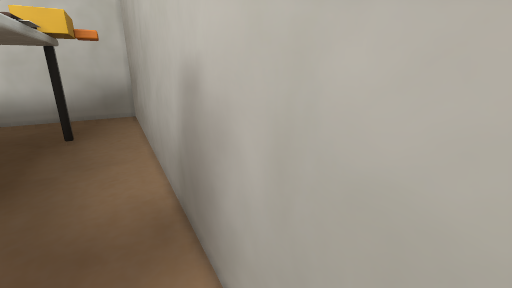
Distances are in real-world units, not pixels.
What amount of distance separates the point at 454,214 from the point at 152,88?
53.79 inches

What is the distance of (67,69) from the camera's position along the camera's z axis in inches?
95.87

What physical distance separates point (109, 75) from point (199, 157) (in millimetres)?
2465

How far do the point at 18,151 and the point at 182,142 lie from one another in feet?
5.12

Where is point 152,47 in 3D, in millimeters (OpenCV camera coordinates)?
(-457, -426, 1124)

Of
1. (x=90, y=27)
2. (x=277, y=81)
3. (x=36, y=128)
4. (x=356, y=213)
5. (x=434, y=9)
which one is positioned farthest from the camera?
(x=90, y=27)

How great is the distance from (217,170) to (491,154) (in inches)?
18.92

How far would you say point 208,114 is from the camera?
22.32 inches

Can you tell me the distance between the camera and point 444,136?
16.0 centimetres

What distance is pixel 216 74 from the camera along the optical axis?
0.49 m

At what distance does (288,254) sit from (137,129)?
222.0cm

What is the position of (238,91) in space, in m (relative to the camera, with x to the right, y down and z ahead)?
(-0.028, -0.085, 0.414)

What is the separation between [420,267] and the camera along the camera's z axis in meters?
0.19

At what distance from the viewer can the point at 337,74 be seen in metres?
0.23

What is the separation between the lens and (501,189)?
139mm

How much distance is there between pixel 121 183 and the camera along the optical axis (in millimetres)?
1237

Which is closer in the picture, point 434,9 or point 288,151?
point 434,9

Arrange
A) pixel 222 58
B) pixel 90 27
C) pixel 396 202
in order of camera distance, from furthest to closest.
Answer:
pixel 90 27 > pixel 222 58 > pixel 396 202

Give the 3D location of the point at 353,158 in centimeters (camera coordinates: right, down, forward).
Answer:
(8.6, 1.3, 22.6)

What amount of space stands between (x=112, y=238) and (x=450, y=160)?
0.96 metres

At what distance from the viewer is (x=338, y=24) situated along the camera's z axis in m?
0.22

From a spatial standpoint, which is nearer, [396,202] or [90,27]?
[396,202]

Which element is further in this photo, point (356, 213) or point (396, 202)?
point (356, 213)
